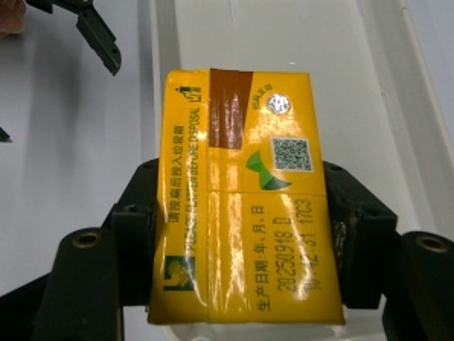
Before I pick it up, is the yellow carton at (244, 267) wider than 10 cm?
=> No.
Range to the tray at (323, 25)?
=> Looks like 30.8 cm.
